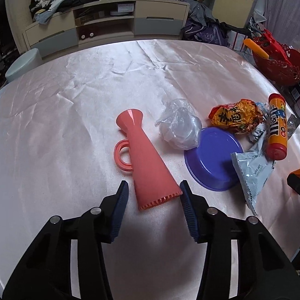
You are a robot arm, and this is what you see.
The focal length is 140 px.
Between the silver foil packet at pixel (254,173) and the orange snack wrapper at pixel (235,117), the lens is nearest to the silver foil packet.
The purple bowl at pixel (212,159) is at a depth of 13.3 cm.
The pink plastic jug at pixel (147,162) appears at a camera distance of 11.6 cm.
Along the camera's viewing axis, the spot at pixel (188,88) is 19.7 cm out.
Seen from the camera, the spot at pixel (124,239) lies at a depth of 10.9 cm.
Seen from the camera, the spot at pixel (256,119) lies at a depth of 13.2 cm.
